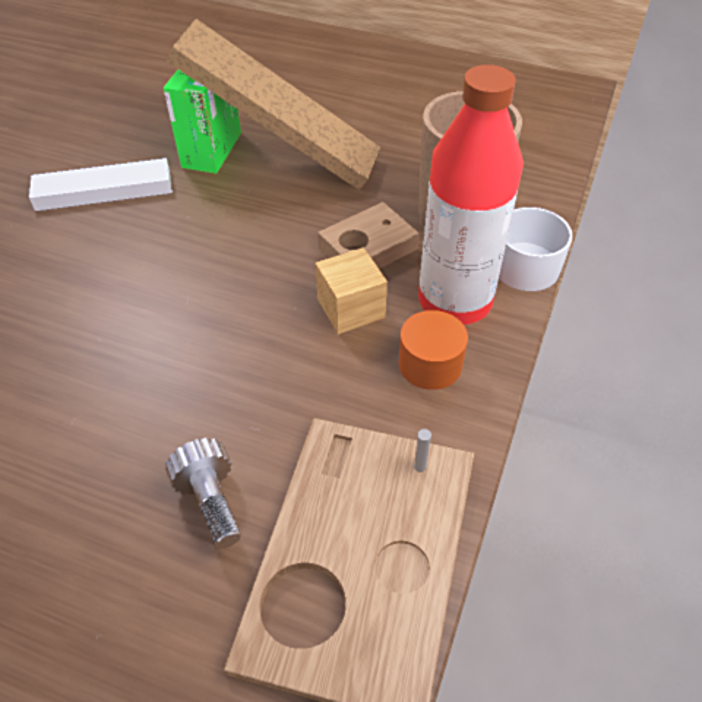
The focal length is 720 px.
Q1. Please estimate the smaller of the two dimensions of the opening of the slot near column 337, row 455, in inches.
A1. 0.5 in.

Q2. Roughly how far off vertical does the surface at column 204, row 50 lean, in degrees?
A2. 59 degrees.

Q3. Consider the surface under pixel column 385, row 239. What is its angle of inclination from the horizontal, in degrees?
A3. 1 degree.

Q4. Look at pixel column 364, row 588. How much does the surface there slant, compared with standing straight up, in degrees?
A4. 90 degrees.

